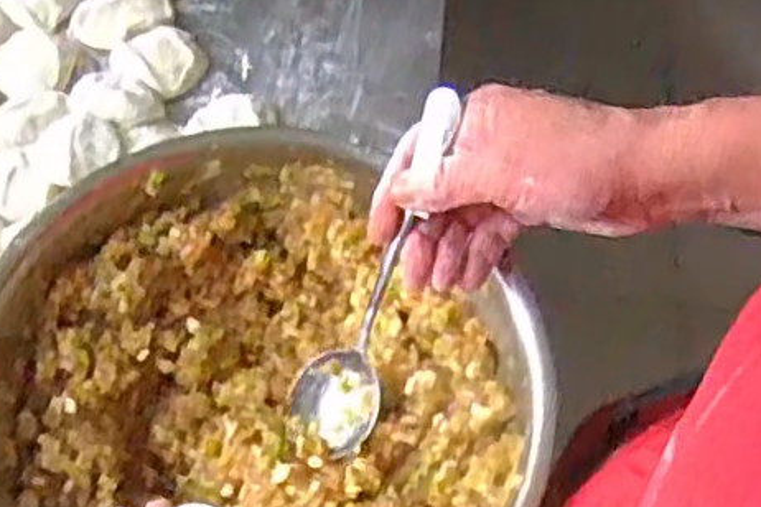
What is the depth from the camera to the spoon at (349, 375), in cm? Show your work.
Edge pixels: (428, 95), (325, 463)
Real span across the line of sight ≈ 16.7 cm
Apparent span = √((428 - 325)² + (463 - 95)²) = 382 px
Focal length ≈ 980 px
Depth = focal length × real span / apparent span = 980 × 16.7 / 382 = 42.8 cm
